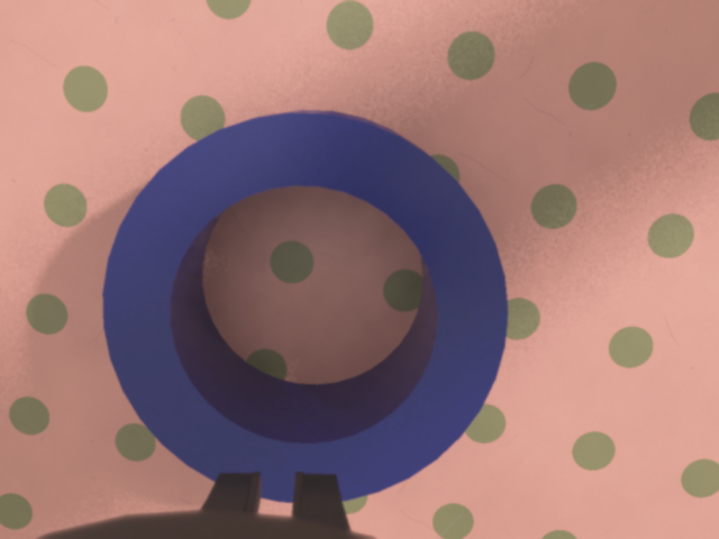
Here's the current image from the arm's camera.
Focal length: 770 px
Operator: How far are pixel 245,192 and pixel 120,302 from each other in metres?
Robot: 0.048
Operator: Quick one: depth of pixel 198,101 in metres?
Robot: 0.251
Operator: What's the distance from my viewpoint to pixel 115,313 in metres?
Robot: 0.216
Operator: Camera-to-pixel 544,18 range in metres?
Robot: 0.246
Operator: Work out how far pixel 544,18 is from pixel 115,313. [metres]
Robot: 0.160
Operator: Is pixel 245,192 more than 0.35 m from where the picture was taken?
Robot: no
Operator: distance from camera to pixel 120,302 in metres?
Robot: 0.216
